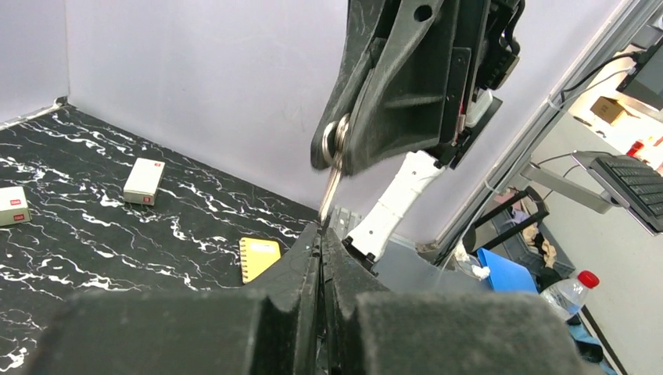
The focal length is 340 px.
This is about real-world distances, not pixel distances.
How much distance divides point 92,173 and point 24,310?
0.32m

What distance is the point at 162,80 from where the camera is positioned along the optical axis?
0.79 m

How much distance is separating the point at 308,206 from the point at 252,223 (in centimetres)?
17.7

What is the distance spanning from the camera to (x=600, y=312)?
87.42 inches

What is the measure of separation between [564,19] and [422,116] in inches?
24.88

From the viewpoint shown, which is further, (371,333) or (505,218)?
(505,218)

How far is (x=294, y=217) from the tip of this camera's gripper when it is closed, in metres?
0.67

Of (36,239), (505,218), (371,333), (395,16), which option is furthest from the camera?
(505,218)

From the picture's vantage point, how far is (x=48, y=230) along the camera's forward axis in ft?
1.83

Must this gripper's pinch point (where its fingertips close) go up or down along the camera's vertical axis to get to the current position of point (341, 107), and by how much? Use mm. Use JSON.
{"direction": "up", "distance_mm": 53}

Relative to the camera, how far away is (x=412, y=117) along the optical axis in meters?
0.18

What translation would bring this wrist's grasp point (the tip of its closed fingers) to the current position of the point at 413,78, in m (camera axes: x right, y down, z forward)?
(0.047, -0.075, 0.023)

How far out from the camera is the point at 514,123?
0.71 m

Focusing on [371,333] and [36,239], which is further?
[36,239]

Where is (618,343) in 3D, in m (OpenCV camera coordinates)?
(1.801, 0.936, 2.050)

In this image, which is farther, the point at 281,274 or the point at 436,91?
the point at 436,91

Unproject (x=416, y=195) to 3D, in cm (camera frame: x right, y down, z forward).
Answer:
(14.9, 0.8, 55.2)

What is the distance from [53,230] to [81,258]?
0.251ft

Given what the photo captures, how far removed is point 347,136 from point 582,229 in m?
3.16

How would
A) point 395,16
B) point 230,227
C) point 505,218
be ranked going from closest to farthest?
point 395,16, point 230,227, point 505,218

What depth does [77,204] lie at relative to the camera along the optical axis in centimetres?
61.8

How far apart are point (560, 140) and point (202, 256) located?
355.2 cm

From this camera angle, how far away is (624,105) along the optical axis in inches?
114.05

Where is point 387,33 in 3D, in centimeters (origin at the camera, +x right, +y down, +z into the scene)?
(2.9, -7.5, 16.0)

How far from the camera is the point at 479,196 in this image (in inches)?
30.93

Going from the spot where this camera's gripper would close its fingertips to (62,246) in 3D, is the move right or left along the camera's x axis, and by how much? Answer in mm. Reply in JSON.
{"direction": "left", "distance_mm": 425}

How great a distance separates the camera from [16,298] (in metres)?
0.46
